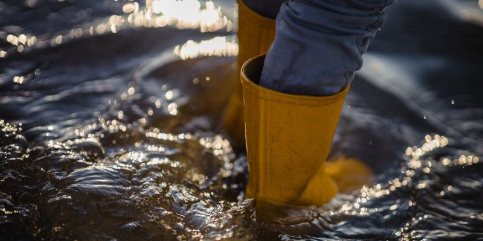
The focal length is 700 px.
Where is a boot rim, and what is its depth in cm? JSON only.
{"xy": [276, 96], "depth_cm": 92.4}
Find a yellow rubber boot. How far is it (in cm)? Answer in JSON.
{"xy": [288, 141], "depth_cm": 97.0}
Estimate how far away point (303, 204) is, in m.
1.062
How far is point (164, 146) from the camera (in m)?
1.178
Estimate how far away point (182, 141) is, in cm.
121.3
